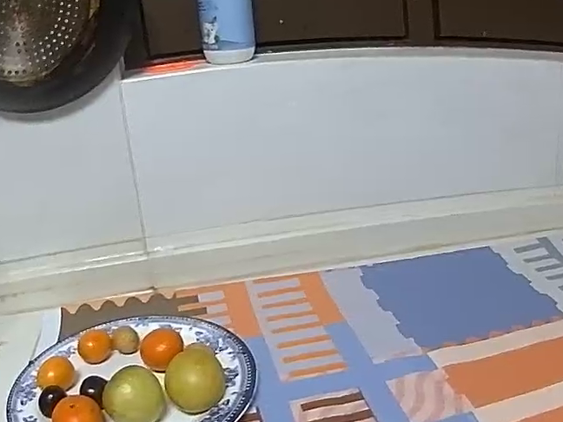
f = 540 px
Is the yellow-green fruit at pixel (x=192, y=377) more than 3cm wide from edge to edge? Yes.
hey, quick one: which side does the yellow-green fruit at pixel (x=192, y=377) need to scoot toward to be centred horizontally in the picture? Right.
